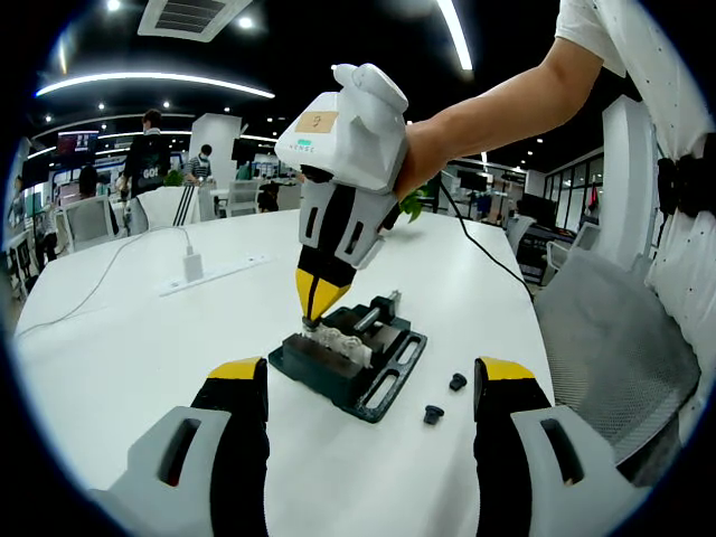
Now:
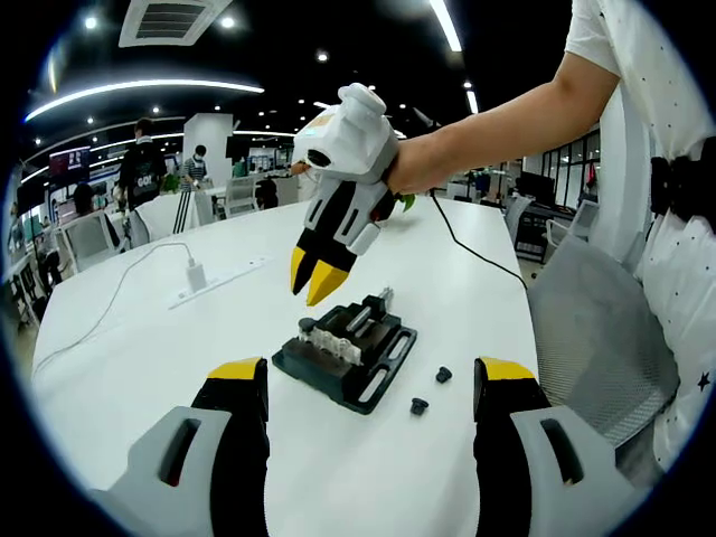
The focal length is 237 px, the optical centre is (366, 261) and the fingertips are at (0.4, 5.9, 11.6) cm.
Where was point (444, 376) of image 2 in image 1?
[459, 383]
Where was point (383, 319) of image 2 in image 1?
[392, 322]
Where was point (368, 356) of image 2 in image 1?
[377, 359]
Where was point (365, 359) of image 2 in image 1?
[374, 362]
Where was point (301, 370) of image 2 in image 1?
[303, 371]
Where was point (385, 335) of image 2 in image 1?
[395, 338]
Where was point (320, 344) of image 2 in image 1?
[326, 341]
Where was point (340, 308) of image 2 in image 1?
[345, 309]
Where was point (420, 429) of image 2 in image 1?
[433, 437]
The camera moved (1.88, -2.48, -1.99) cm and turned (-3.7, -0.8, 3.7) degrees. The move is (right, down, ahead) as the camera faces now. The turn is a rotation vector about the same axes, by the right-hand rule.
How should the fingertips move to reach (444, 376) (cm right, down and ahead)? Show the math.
In image 1: (459, 383)
Lens distortion: too large to triangulate
Depth ≈ 23.7 cm
Right of the camera ≈ 9.0 cm
Down from the camera ≈ 13.2 cm
Offset = (right, down, depth) − fingertips = (9.0, 13.2, 23.7) − (0.4, 5.9, 11.6) = (8.6, 7.3, 12.1) cm
Between the fingers? no
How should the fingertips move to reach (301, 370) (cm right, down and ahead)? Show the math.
In image 1: (303, 371)
Lens distortion: too large to triangulate
Depth ≈ 22.3 cm
Right of the camera ≈ -6.8 cm
Down from the camera ≈ 11.5 cm
Offset = (right, down, depth) − fingertips = (-6.8, 11.5, 22.3) − (0.4, 5.9, 11.6) = (-7.2, 5.6, 10.7) cm
Between the fingers? no
